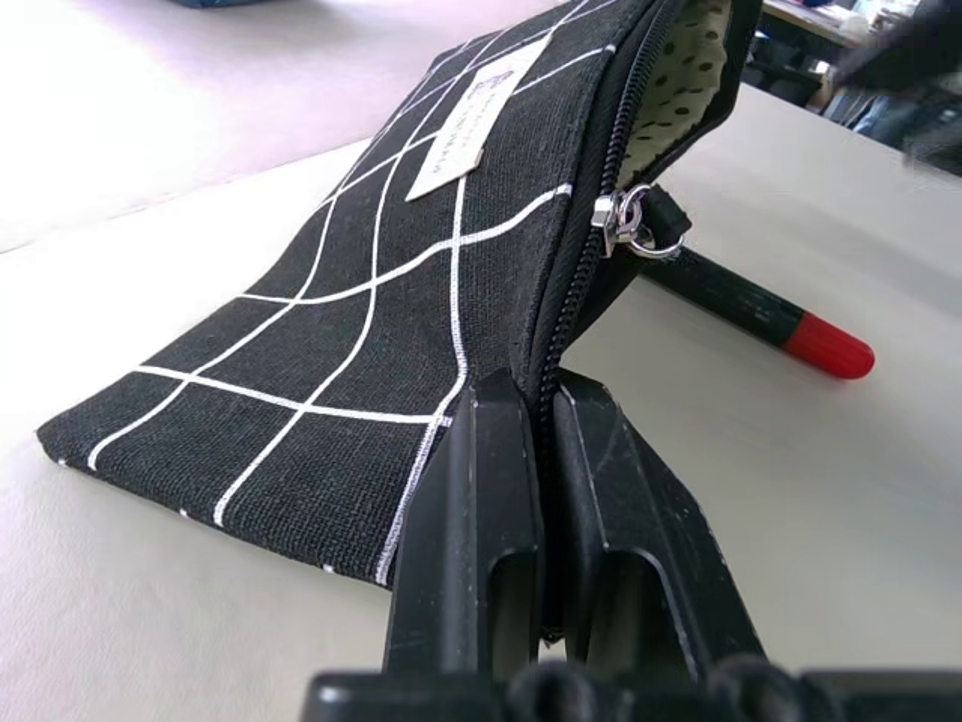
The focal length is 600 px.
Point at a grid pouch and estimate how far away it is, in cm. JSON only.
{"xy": [469, 244], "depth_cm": 12.7}
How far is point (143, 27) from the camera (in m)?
0.319
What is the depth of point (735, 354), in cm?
23.0
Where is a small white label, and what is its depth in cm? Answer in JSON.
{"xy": [459, 143], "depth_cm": 15.3}
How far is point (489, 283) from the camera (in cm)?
11.7
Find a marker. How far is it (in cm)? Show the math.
Location: (773, 319)
Opposite edges: (749, 333), (770, 292)
Size in pixels = sqrt((770 - 749)^2 + (333 - 292)^2) = 46 px
Physical size: about 1.9 cm
Depth = focal length * physical size / size in pixels = 600 * 1.9 / 46 = 24.8 cm
